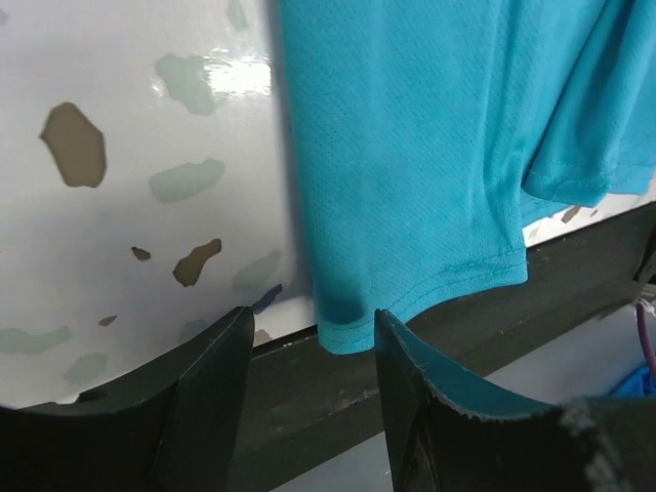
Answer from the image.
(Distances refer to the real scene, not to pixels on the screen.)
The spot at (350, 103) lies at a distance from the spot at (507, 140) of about 0.077 metres.
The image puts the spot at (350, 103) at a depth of 0.116 metres.
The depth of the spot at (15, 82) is 0.082 metres.
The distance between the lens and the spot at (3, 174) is 0.089 metres.
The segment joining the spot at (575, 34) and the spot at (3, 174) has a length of 0.194 metres.
